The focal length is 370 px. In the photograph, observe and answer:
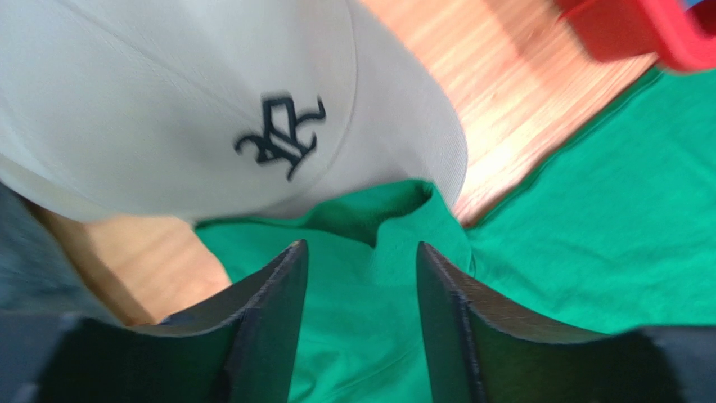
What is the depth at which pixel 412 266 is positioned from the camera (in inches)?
8.91

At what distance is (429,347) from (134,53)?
0.142m

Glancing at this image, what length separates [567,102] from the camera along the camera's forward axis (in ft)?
0.795

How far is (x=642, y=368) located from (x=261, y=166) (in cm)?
16.1

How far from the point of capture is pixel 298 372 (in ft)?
0.823

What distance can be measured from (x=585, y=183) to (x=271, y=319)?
24.1 cm

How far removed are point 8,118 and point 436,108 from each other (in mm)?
199

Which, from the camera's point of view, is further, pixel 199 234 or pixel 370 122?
pixel 199 234

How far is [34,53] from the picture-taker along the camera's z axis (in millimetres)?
123

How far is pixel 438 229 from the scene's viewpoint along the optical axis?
218 millimetres

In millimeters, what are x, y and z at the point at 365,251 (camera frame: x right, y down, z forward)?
(5, 31, 224)

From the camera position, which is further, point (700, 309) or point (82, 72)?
point (700, 309)

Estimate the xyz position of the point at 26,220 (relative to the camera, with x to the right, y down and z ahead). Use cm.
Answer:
(-18.2, 1.1, 20.1)

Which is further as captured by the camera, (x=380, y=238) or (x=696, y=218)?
(x=696, y=218)

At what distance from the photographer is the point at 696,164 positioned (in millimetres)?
250

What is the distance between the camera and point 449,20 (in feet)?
0.763

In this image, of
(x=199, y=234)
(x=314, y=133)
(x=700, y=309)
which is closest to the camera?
(x=314, y=133)

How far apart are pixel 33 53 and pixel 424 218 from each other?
0.182m

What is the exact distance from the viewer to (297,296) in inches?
4.97

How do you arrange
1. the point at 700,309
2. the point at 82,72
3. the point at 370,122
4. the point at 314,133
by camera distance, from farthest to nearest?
1. the point at 700,309
2. the point at 370,122
3. the point at 314,133
4. the point at 82,72

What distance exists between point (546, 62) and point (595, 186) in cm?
9.1

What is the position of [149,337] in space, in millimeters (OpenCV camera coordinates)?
(-24, 16, 43)

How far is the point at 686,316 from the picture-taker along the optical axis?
10.38 inches
